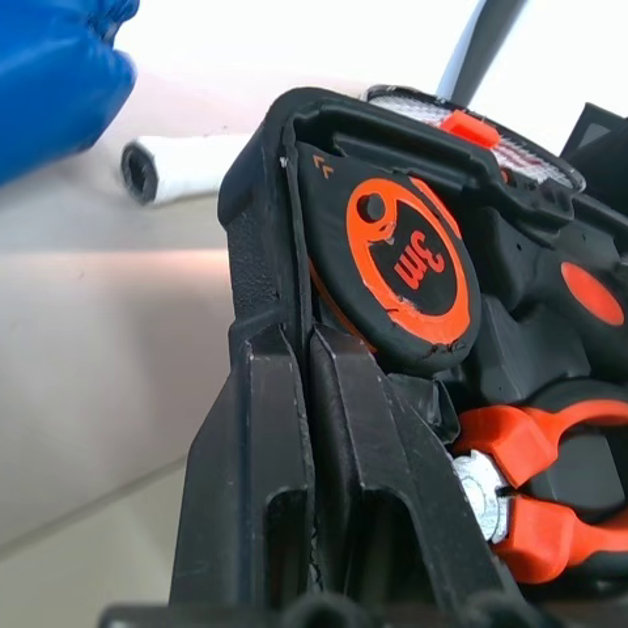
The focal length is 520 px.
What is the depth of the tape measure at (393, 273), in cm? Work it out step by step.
Physical size ≈ 5.1 cm
Edge pixels: (377, 169), (409, 372)
Size in pixels = √((409 - 377)² + (372 - 169)²) = 206 px
Distance = focal length · physical size / size in pixels = 520 · 5.1 / 206 = 12.9 cm
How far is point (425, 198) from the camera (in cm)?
13.5
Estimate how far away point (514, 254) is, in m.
0.155
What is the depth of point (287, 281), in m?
0.105
